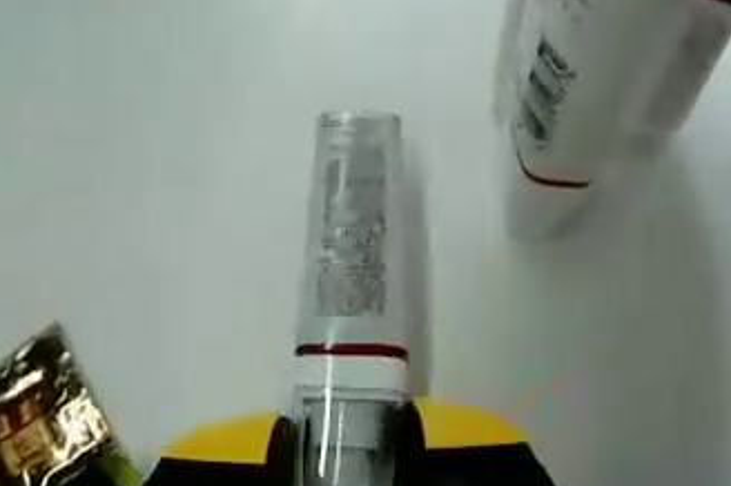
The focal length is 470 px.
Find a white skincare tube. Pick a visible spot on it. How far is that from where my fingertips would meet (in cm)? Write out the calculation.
Where the fingertips would meet: pixel (303, 373), depth ≈ 12.4 cm
White skincare tube: pixel (351, 357), depth ≈ 10.8 cm
Forward = object depth - fingertip depth = 10.8 - 12.4 = -1.6 cm
Right of the fingertips ≈ 1.2 cm
Down from the fingertips ≈ -1.1 cm
Distance = √(forward² + right² + down²) = √((-1.6)² + 1.2² + (-1.1)²) = 2.3 cm
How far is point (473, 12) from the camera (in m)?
0.230
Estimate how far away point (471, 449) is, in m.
0.078
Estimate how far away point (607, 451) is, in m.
0.106
